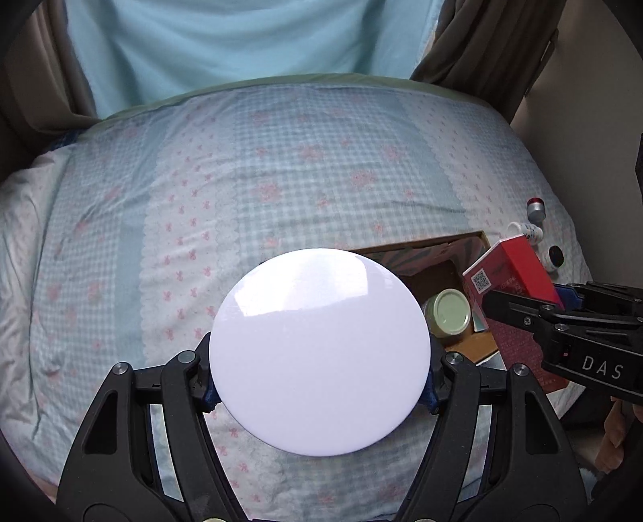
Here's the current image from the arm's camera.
> What's the depth to the red box at (512, 289) (cm)? Just the number.
11.3
> Which has more distance from the camera: the white lid at (320, 351) or the surface at (158, 299)?
surface at (158, 299)
> I'd like the distance from the camera to the surface at (289, 276). (Unit: cm) Just the number.
7.7
> Next, the distance between the white lid at (320, 351) and the red box at (512, 289). (Unit: cm) Just the number.
12.2
> In this picture, how far from the camera is the surface at (205, 158) (cm)? Just the number.
42.8
